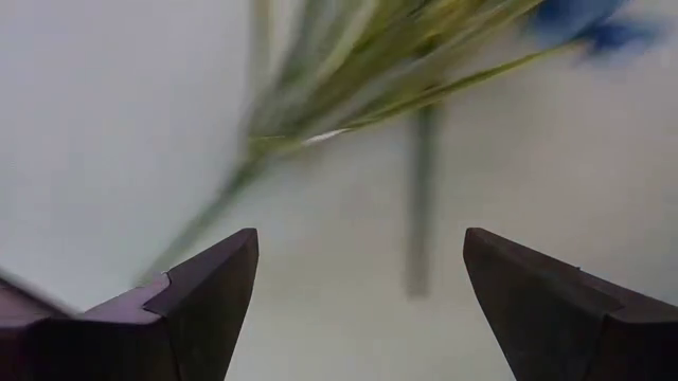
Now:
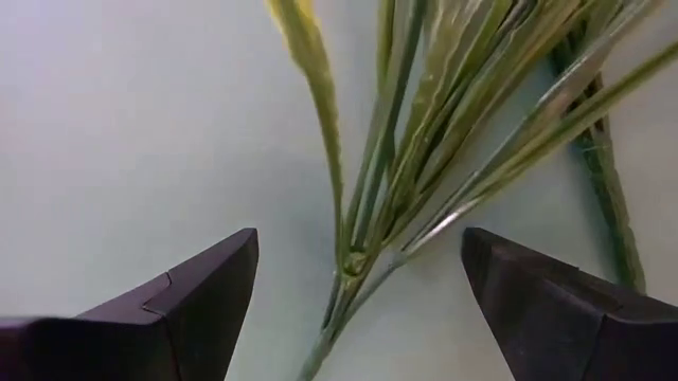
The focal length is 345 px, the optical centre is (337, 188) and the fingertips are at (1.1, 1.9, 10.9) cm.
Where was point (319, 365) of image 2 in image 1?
[216, 217]
